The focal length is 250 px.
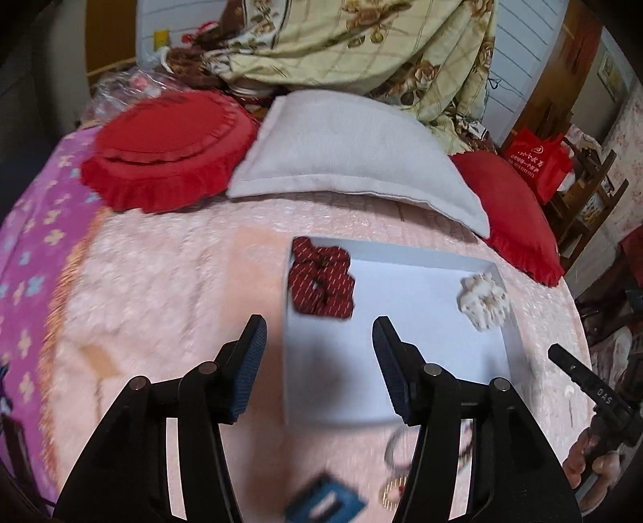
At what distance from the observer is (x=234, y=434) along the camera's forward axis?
18.1 centimetres

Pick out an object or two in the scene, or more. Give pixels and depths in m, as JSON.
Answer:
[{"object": "white tray", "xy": [348, 375], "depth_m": 0.235}, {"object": "dark red scrunchie", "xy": [321, 281], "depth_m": 0.260}]

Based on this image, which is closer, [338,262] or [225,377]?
[225,377]

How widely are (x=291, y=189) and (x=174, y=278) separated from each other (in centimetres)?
19.3

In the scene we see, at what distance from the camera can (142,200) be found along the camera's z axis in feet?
0.921

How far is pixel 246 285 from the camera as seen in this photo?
267 millimetres

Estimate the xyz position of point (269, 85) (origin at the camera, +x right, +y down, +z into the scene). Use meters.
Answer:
(-0.136, -0.494, 0.550)

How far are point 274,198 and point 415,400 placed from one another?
32.6 centimetres

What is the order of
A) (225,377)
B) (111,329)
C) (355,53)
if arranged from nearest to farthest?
(225,377), (111,329), (355,53)

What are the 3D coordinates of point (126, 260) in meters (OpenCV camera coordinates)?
(-0.246, -0.004, 0.249)

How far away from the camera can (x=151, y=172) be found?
10.55 inches

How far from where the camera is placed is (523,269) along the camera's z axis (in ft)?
1.291

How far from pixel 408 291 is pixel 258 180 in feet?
0.824

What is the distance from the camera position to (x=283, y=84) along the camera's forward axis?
1.805ft

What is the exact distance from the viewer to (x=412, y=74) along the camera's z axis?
1.961ft

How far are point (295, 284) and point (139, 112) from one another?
0.418 m

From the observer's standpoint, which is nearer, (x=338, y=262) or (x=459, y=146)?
(x=338, y=262)

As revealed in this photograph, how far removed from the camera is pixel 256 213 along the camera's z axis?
32.0 centimetres
